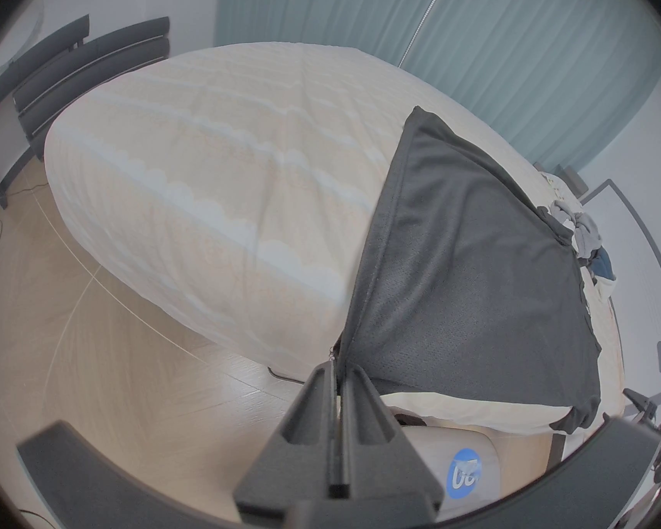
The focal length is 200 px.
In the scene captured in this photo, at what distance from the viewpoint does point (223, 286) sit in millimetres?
116

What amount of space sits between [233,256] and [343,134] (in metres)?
0.174

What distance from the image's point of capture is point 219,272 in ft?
0.374

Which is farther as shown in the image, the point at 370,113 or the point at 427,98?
the point at 427,98

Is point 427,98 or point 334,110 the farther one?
point 427,98

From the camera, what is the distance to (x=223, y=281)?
0.115 meters

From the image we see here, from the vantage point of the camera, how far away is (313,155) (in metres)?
0.162

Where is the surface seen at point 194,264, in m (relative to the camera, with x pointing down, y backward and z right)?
(0.000, -0.115, -0.087)

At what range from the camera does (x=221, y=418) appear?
369mm

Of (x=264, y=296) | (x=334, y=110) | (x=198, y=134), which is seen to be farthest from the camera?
(x=334, y=110)

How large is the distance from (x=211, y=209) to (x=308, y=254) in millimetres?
69

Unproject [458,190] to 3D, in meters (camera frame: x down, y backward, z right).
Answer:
(-0.080, -0.184, 0.137)

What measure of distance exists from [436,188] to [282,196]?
146 mm

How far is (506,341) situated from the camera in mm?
122

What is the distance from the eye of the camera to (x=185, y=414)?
346 mm

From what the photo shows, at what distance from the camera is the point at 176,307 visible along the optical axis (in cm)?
17.5

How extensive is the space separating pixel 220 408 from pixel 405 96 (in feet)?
2.894

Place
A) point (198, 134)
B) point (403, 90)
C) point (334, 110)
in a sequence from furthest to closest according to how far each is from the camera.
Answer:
1. point (403, 90)
2. point (334, 110)
3. point (198, 134)

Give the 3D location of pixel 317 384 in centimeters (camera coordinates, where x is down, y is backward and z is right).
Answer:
(4.7, -7.2, -0.5)

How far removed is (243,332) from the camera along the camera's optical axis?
139 mm

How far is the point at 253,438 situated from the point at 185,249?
507mm

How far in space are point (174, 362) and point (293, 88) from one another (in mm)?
611

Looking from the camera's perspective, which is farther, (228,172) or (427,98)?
(427,98)
